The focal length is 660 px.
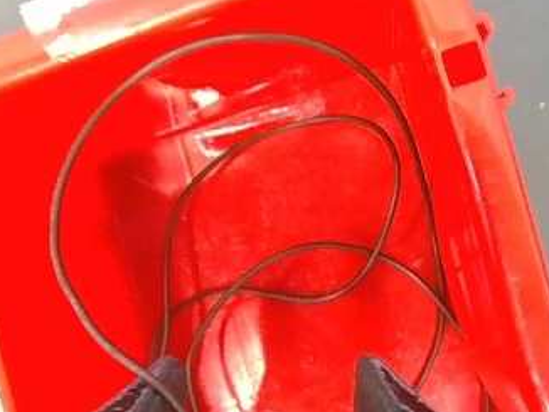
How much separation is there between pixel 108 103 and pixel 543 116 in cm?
12.3

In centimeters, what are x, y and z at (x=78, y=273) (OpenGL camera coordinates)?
(-5.4, -1.9, -18.3)

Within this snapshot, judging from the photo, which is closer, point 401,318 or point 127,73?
point 127,73

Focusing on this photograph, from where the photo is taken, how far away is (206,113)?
8.16 inches

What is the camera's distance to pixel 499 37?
0.654 feet

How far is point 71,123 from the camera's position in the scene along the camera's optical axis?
168mm

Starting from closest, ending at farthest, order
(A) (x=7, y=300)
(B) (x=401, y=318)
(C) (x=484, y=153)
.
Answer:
(C) (x=484, y=153), (A) (x=7, y=300), (B) (x=401, y=318)

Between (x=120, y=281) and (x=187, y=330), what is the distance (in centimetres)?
2.6

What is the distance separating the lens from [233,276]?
0.207 metres

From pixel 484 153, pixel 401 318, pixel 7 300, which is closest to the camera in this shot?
pixel 484 153

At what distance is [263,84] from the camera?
199mm

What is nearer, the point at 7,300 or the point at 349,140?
the point at 7,300

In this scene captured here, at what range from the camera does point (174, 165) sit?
213mm

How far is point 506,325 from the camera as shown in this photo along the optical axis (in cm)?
12.7

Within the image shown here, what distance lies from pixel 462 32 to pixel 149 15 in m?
0.059

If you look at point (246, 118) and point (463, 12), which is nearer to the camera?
point (463, 12)

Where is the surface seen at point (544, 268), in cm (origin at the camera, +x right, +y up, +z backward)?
(5.1, -1.2, -12.2)

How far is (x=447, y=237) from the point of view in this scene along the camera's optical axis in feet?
0.628

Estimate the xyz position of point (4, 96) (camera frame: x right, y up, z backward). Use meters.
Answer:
(-0.058, 0.023, -0.145)

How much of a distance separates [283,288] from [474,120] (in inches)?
3.77

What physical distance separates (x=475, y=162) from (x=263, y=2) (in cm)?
5.1

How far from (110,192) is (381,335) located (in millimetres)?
97

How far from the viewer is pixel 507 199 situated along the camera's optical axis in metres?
0.123
